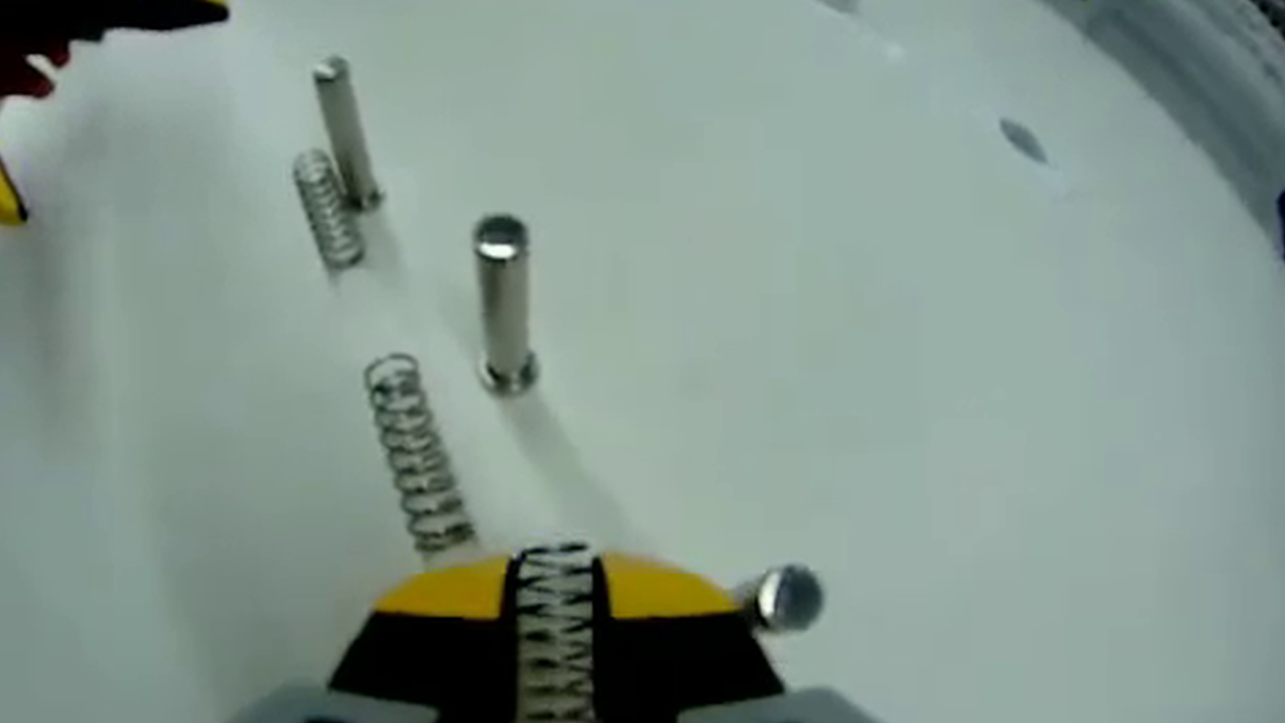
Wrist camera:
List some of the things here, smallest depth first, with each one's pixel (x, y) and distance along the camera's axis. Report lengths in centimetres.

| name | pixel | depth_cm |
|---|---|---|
| silver metal pin | [778, 599] | 7.5 |
| silver metal pin | [501, 243] | 11.5 |
| silver metal pin | [332, 80] | 15.5 |

